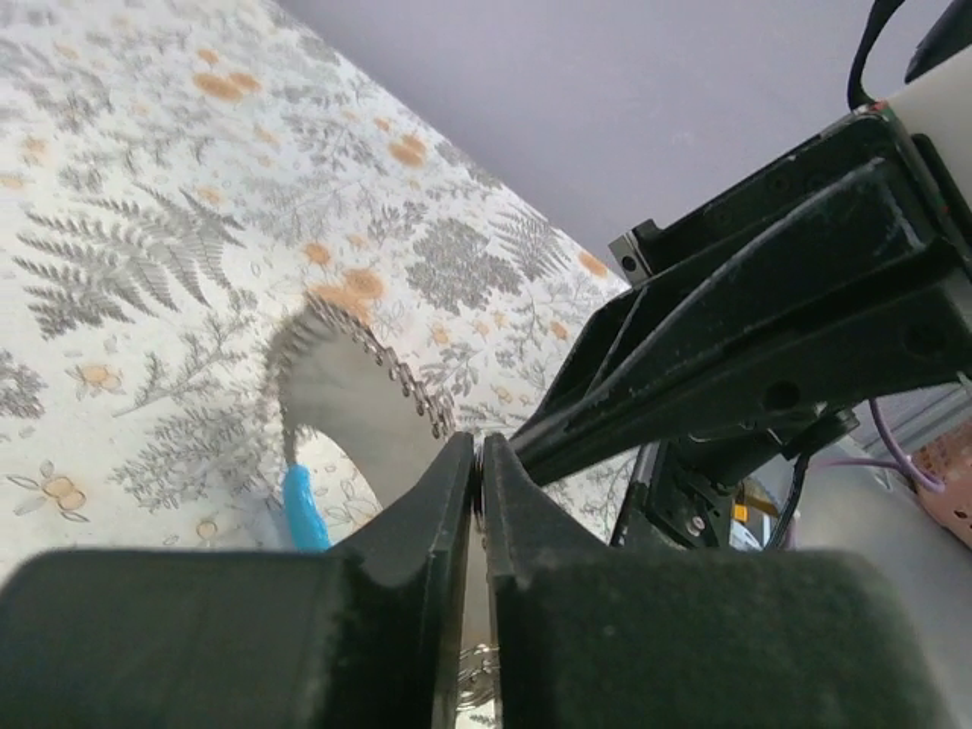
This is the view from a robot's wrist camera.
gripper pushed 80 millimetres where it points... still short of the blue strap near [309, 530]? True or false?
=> False
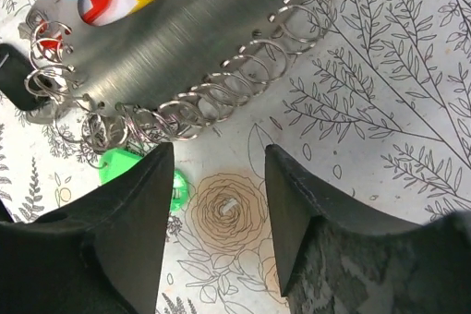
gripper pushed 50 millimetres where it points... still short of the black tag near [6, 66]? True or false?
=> True
